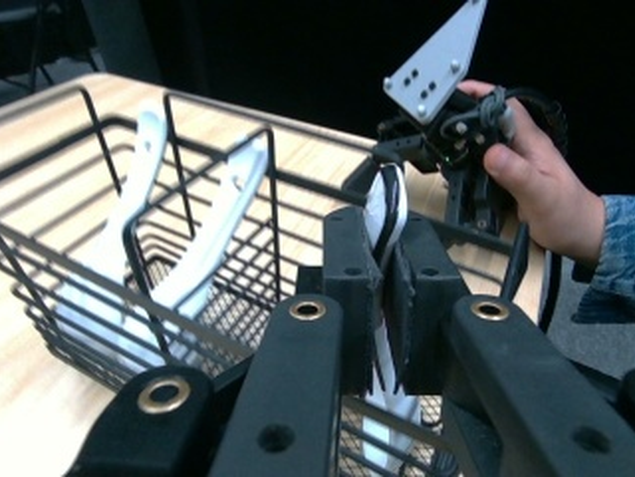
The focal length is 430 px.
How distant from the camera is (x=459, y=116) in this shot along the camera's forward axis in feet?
0.869

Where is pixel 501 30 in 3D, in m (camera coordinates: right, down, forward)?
(0.340, -0.384, 0.777)

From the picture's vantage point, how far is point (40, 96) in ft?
1.752

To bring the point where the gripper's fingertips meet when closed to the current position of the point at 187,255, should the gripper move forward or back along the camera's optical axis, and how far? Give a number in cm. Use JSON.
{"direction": "forward", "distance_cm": 7.9}

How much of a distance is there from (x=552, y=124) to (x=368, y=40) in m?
0.781

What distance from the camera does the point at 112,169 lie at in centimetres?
23.4

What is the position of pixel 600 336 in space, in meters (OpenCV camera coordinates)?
(0.720, 0.250, 1.056)

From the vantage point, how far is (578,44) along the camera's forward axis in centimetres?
71.2

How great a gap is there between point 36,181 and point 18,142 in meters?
0.087

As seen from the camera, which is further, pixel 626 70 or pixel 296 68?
pixel 296 68

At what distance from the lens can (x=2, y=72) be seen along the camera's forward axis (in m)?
2.055

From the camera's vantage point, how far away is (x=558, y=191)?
11.05 inches

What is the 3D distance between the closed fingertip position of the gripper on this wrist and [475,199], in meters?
0.197

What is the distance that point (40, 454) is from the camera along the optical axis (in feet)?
0.726

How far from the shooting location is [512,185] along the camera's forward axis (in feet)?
0.890

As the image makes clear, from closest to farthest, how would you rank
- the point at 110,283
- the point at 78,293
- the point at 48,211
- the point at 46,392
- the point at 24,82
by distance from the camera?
the point at 110,283 → the point at 78,293 → the point at 46,392 → the point at 48,211 → the point at 24,82

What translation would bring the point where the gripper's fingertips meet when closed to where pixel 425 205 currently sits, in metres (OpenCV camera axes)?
(0.081, -0.031, 0.267)

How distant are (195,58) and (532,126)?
4.301 ft

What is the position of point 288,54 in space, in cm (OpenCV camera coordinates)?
(-7.5, -48.6, 114.4)

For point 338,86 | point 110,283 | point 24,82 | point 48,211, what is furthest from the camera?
point 24,82

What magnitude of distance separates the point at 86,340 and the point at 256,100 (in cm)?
120.5

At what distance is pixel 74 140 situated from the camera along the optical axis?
20.3 centimetres

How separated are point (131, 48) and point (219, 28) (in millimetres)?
336

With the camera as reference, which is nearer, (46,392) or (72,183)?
(46,392)

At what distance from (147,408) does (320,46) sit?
112.9 centimetres

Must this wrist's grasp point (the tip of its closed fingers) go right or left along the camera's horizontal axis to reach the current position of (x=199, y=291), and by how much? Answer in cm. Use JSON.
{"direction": "left", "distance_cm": 6.5}

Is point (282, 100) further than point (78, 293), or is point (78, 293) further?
point (282, 100)
